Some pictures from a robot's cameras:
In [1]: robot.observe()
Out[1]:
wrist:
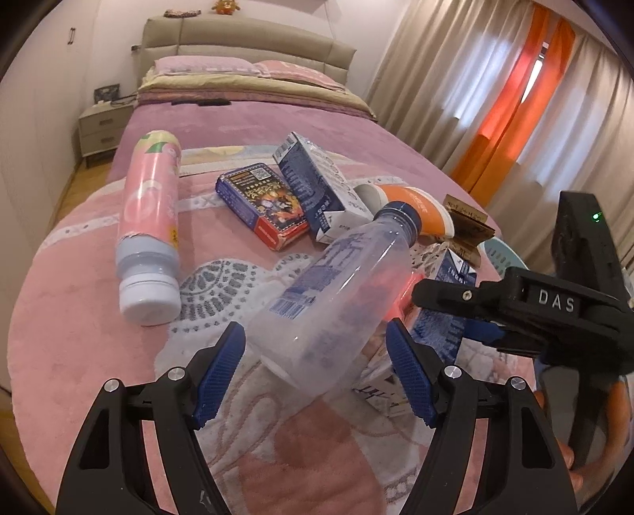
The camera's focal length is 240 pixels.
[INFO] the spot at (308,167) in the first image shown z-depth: 19.7 cm
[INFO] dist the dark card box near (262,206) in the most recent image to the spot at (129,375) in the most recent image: 15.4 cm
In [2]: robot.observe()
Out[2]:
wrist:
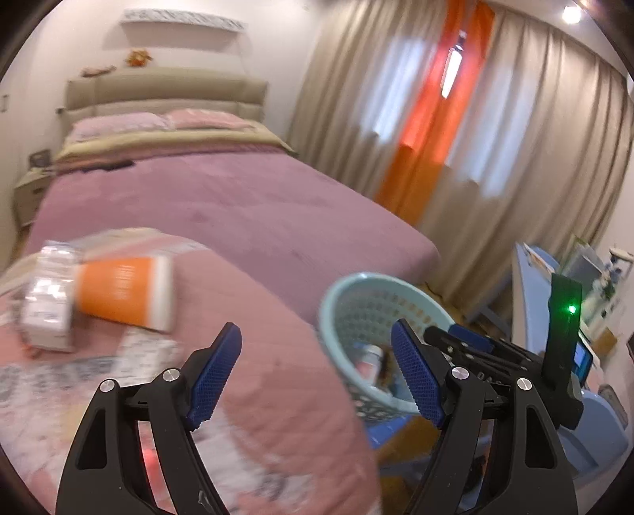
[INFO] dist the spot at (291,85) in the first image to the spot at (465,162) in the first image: 147.2 cm
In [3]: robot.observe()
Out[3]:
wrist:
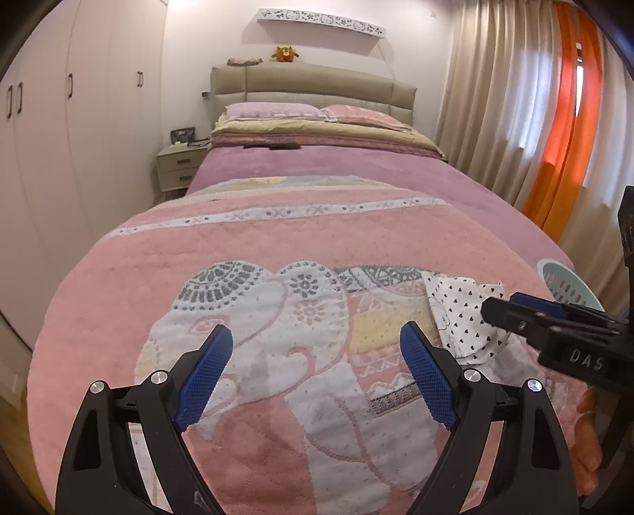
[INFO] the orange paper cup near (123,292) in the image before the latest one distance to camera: 16.8 cm
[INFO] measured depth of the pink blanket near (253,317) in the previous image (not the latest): 24.7 cm
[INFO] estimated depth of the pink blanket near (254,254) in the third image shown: 21.3 cm
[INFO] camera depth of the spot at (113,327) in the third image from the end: 10.6 cm
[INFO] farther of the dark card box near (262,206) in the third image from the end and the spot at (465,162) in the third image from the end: the spot at (465,162) in the third image from the end
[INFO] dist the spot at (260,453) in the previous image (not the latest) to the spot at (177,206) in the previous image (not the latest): 82.4 cm
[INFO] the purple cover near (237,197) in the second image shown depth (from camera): 91.7 cm
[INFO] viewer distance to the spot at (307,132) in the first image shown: 97.3 cm
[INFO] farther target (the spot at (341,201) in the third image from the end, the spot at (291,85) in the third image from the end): the spot at (291,85) in the third image from the end
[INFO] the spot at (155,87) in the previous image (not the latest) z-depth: 117.0 cm
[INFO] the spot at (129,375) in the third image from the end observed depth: 9.5 cm
